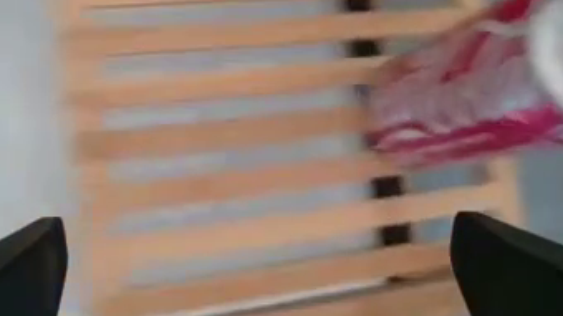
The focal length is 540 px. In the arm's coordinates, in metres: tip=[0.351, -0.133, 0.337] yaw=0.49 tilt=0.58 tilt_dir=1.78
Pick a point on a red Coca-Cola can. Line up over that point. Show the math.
Red Coca-Cola can: pixel (540, 75)
Spot straight below the gripper: (169, 255)
Error right in the picture ≈ 0.115 m
Error up in the picture ≈ 0.060 m
Picture right, in the arm's axes = (cos(yaw), sin(yaw)) = (cos(0.49), sin(0.49)) = (0.882, 0.471)
Picture up, in the arm's axes = (-sin(yaw), cos(yaw)) = (-0.471, 0.882)
Move = error right × picture right + error up × picture up = 0.115 × (0.882, 0.471) + 0.060 × (-0.471, 0.882) = (0.073, 0.107) m
Goal = tip + move = (0.351, -0.133) + (0.073, 0.107) = (0.424, -0.026) m
Length of the move = √(0.073² + 0.107²) = 0.130 m
Lined up to begin with (within 0.02 m)? 0.130 ≥ 0.02, so no
